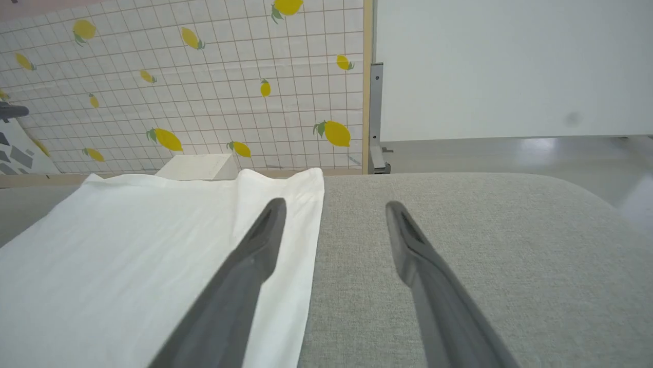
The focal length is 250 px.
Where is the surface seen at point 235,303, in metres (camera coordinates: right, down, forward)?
(-0.024, 0.032, 0.068)

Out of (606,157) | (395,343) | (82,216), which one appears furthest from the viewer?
(606,157)

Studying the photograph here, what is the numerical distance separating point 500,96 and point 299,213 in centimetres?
93.8

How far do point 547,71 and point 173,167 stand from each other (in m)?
1.305

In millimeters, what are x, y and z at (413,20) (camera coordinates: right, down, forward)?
(269, -503, 768)

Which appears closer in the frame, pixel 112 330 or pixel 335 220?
pixel 112 330

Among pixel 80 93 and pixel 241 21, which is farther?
pixel 80 93

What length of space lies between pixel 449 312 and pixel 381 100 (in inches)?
36.61

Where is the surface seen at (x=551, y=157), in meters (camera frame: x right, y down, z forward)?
(0.895, -0.105, 0.982)

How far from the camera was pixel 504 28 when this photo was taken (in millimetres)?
759

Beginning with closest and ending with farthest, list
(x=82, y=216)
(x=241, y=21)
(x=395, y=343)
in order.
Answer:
(x=395, y=343) < (x=82, y=216) < (x=241, y=21)

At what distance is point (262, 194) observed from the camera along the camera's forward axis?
1.073ft

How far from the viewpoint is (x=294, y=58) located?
0.702 metres

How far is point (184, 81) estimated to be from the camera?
763 mm

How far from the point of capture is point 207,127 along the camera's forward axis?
85.1cm

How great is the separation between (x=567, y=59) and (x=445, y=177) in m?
0.859

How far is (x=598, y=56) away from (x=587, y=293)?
1.025m

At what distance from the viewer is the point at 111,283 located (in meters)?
0.222

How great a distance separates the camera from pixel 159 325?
0.189 m

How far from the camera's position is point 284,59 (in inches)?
27.74

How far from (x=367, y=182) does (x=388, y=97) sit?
0.674 metres

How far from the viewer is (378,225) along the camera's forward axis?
0.264 metres

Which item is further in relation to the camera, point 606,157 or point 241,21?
point 606,157
